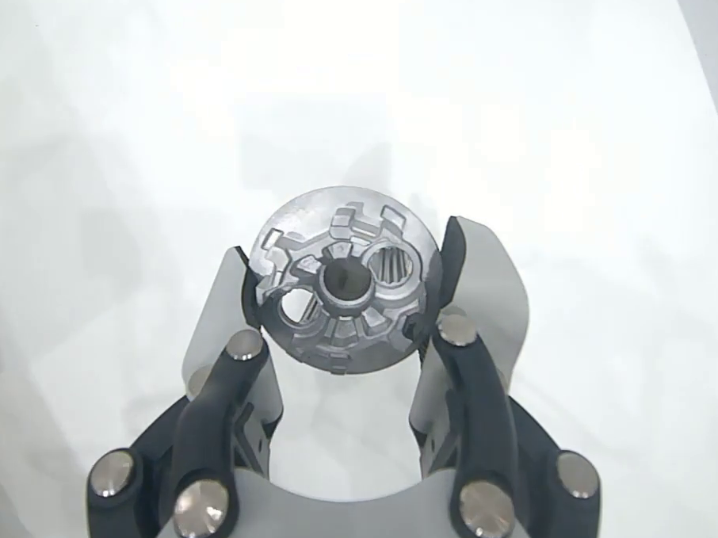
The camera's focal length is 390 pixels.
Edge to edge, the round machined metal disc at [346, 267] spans 5 centimeters.
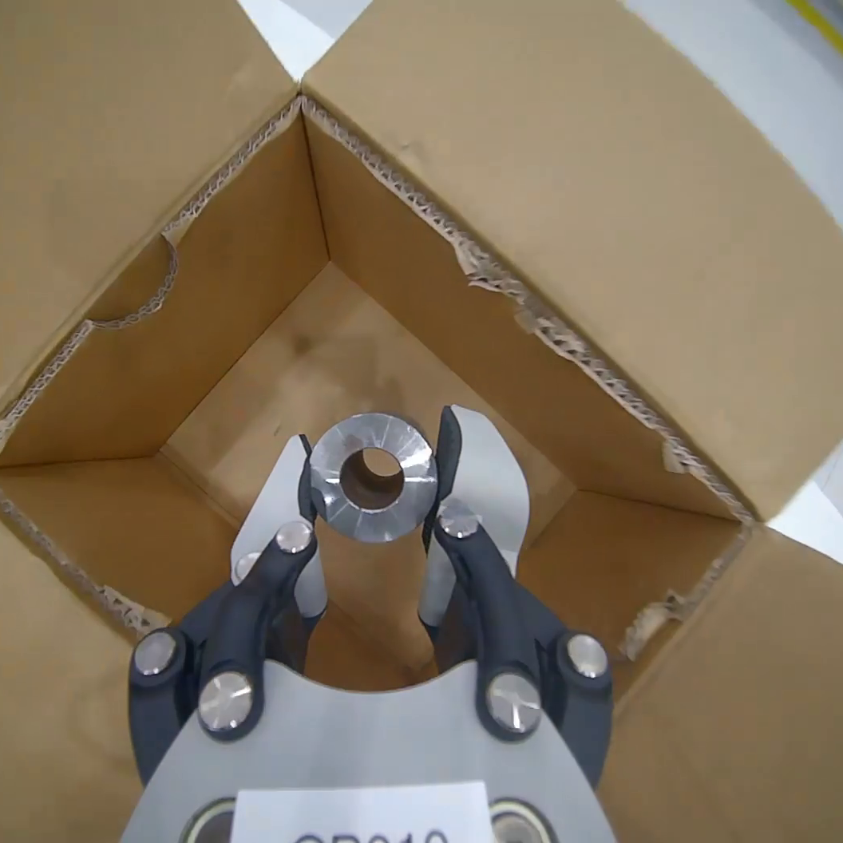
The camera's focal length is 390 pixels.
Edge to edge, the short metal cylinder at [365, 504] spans 3 centimeters.
